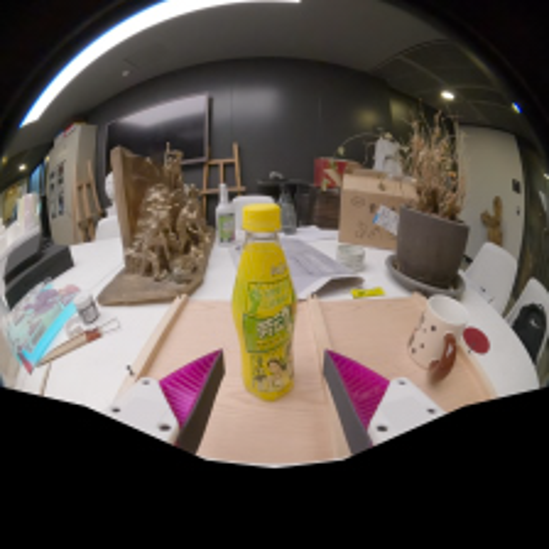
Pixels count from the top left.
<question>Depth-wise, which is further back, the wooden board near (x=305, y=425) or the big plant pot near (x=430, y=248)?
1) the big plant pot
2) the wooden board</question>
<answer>1</answer>
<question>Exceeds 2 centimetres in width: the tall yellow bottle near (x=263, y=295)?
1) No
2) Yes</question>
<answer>2</answer>
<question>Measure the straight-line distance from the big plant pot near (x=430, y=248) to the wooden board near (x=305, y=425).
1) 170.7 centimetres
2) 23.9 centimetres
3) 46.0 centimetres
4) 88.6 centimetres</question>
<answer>3</answer>
